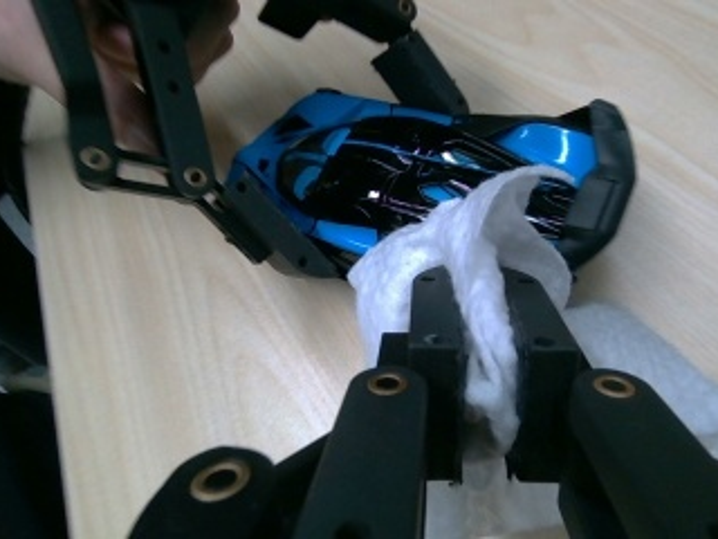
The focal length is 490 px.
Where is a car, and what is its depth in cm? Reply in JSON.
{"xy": [355, 162], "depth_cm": 15.5}
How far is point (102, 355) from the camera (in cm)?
18.0
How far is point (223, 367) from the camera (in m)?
0.17
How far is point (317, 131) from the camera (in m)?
0.16
